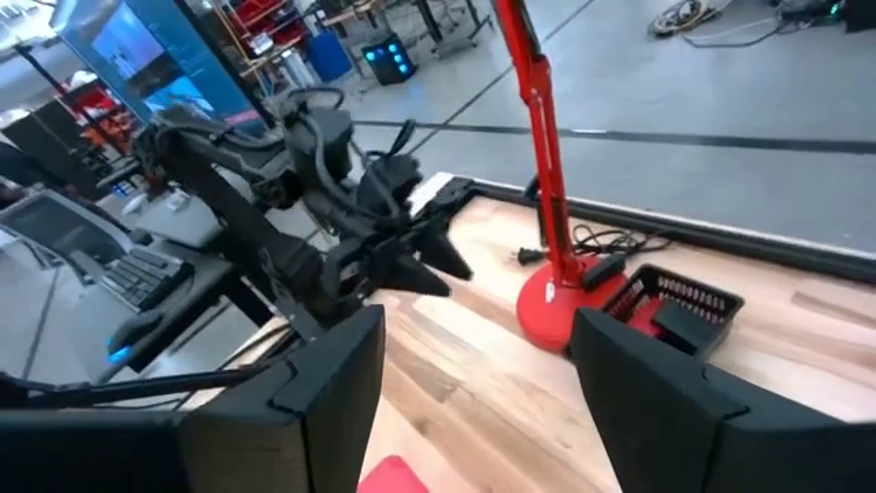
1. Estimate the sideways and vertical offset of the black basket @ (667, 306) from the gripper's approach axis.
right by 23.8 cm and down by 17.2 cm
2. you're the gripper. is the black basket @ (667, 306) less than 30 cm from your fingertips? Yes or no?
no
